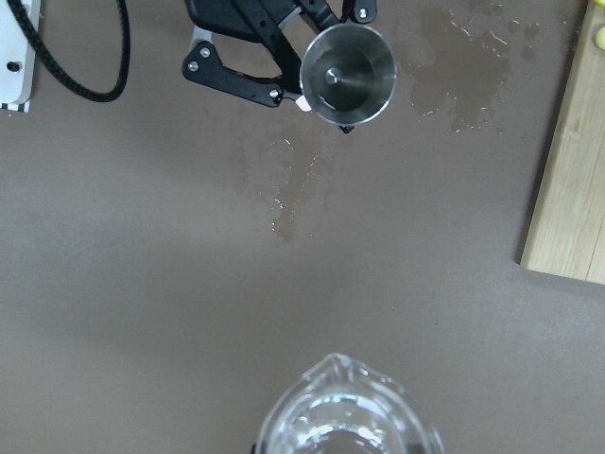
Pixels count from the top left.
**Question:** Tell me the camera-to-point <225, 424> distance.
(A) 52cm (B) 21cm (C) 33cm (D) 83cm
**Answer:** A

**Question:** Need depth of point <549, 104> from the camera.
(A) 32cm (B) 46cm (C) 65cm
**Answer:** B

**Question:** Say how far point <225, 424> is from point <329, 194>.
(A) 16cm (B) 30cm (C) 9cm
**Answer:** B

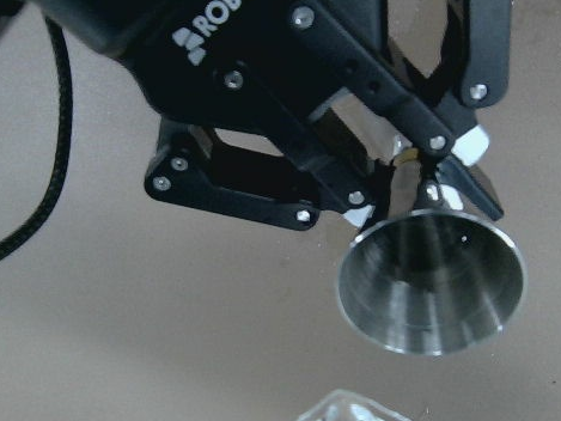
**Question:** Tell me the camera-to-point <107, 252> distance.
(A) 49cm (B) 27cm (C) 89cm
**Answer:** A

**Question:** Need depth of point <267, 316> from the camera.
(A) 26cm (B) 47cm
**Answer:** B

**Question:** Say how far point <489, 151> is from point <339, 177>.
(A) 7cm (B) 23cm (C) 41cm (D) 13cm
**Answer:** B

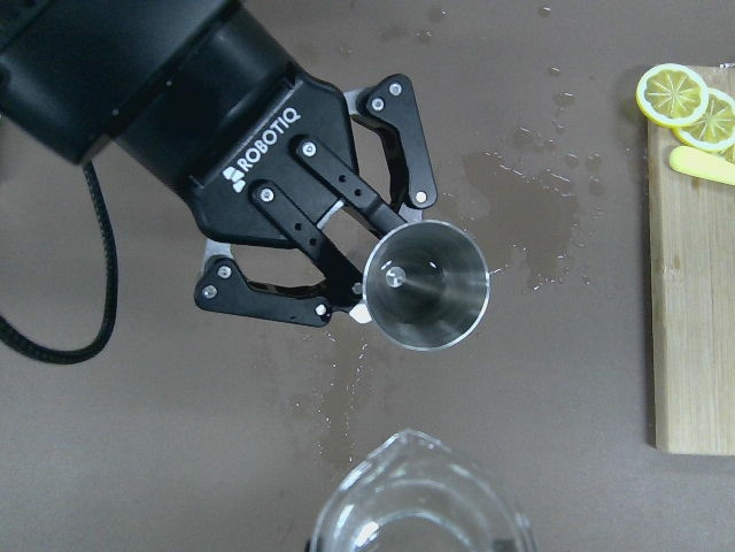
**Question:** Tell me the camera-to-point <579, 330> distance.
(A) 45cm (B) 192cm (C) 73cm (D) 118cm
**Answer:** A

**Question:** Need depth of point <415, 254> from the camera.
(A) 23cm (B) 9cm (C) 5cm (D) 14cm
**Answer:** A

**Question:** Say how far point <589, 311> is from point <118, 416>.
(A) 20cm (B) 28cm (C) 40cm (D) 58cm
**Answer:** C

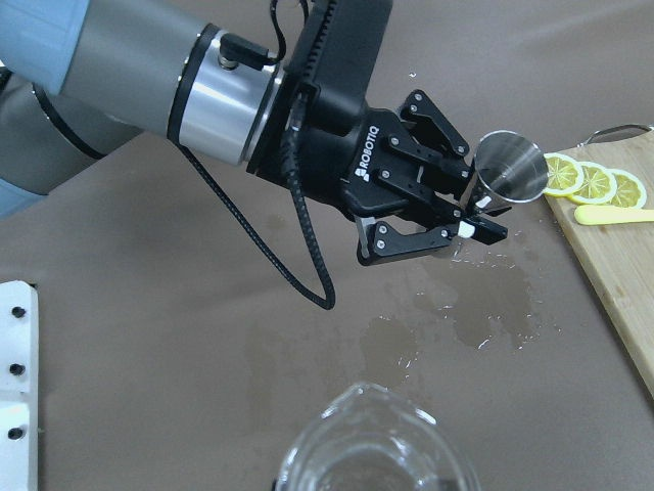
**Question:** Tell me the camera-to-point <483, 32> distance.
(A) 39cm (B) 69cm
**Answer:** B

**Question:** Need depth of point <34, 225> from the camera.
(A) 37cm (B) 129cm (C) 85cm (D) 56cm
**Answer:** D

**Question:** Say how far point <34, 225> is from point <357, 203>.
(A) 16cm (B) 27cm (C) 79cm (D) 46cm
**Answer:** D

